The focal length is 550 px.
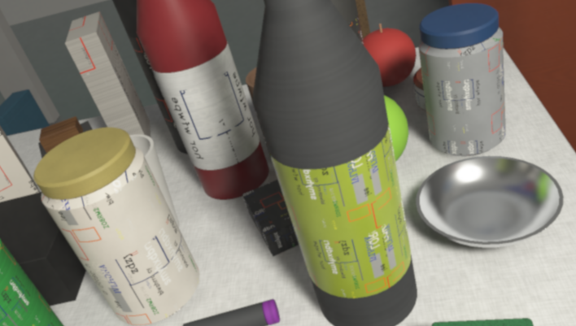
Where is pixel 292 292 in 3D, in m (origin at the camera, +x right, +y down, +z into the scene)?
(0.004, 0.105, 0.443)

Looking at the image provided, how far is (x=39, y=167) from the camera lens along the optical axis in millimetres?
397

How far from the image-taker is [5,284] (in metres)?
0.39

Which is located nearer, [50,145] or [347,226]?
[347,226]

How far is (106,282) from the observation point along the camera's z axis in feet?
1.38

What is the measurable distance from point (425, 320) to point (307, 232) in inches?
4.59

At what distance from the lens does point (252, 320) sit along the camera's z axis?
16.14 inches

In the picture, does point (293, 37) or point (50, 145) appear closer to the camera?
point (293, 37)

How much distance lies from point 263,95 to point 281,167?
0.05m

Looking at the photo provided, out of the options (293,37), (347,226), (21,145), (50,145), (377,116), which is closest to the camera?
(293,37)

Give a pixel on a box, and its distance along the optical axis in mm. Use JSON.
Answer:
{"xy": [106, 75], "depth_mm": 638}

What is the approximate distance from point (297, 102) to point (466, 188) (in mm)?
251

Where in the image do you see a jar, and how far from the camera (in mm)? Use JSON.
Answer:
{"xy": [118, 224], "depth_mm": 391}

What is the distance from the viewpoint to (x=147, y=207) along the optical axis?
0.41 m

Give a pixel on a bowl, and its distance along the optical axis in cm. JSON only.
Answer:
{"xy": [490, 201], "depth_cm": 46.7}

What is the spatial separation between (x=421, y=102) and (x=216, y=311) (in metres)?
0.32

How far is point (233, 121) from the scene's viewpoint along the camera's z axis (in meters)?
0.53

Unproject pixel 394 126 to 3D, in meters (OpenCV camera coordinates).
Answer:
(0.098, -0.034, 0.505)

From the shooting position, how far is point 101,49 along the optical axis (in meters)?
0.62

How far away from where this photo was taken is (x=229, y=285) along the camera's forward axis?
1.532 ft
